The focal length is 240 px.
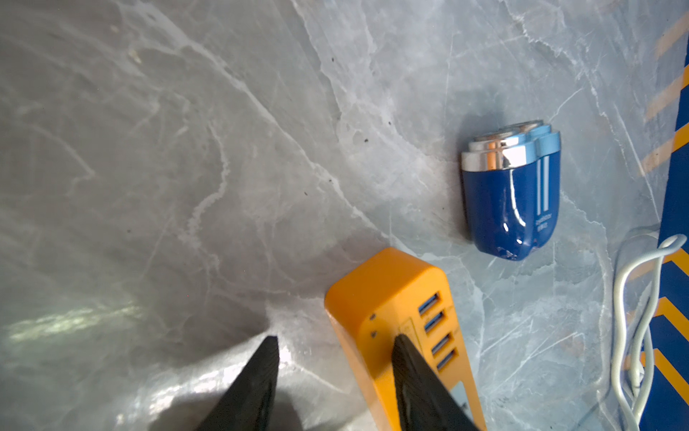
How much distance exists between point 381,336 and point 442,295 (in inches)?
1.30

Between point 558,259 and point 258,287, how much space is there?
0.255 m

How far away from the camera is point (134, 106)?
0.079 m

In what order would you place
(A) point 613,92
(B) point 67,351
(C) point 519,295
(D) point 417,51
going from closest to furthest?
(B) point 67,351
(D) point 417,51
(C) point 519,295
(A) point 613,92

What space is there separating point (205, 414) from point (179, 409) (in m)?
0.011

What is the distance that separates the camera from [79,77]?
2.85 inches

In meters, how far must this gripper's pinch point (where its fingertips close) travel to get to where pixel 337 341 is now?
0.030

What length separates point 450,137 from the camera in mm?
141

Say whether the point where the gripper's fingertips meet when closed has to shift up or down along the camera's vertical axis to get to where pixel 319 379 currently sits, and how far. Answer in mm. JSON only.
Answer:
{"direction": "down", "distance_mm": 28}

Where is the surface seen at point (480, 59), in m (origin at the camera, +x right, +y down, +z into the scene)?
(0.086, -0.085, 0.144)

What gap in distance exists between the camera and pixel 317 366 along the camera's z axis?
119 mm

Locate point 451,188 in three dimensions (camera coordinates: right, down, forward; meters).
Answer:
(0.070, -0.013, 0.146)

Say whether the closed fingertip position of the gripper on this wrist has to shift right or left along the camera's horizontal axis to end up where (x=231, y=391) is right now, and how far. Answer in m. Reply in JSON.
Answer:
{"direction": "left", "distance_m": 0.029}

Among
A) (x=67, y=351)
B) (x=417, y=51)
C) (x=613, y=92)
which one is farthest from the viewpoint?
(x=613, y=92)

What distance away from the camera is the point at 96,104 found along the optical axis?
0.075 meters

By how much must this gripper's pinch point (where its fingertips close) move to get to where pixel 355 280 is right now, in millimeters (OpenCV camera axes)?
(9, -21, 17)

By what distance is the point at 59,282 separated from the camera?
0.248ft

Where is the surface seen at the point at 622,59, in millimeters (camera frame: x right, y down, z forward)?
(265, -132, 223)

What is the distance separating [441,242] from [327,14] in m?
0.126

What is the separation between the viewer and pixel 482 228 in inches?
5.29

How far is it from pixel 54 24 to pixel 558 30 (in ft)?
0.901

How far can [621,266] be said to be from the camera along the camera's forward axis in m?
0.279

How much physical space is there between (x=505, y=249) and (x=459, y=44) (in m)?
0.111

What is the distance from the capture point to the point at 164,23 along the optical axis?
7.9 cm

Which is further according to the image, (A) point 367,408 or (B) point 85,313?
(A) point 367,408

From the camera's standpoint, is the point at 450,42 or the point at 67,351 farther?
the point at 450,42

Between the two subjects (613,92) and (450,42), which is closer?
(450,42)
